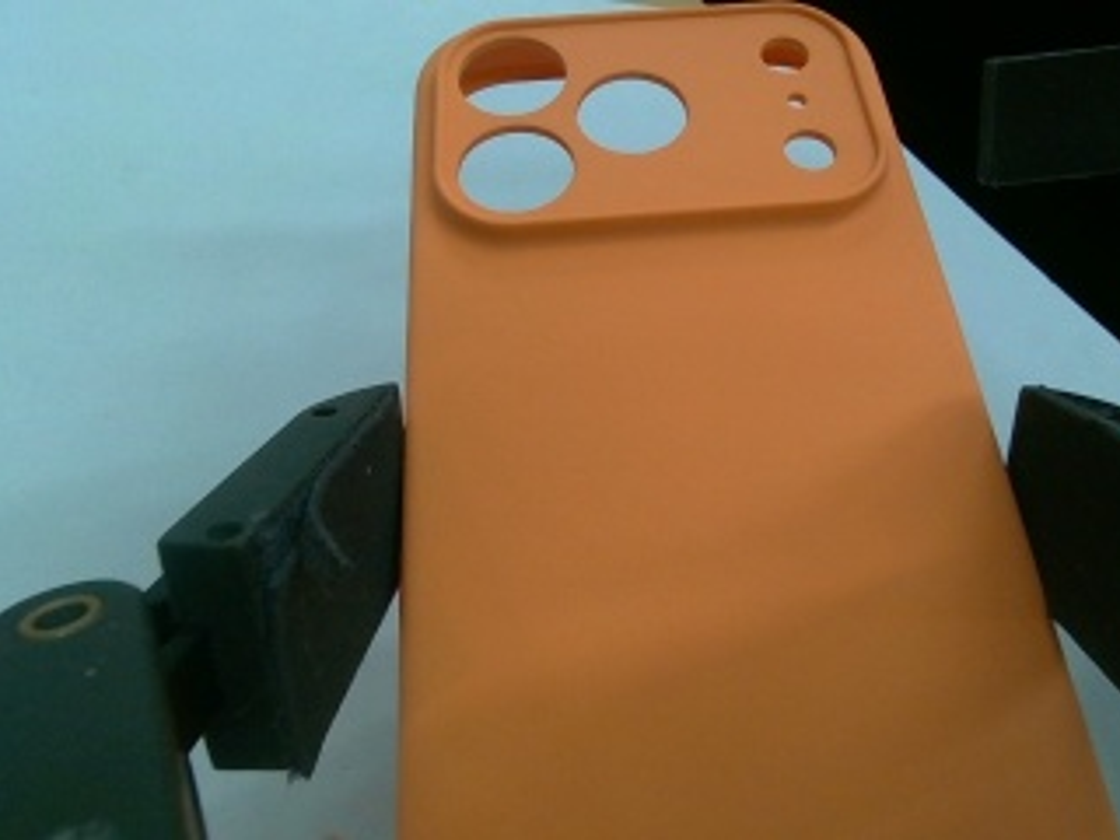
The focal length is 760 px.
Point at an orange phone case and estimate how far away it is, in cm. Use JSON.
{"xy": [733, 649], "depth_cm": 7.6}
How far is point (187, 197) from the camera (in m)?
0.205
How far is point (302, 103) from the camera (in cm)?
25.1
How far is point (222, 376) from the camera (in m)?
0.175
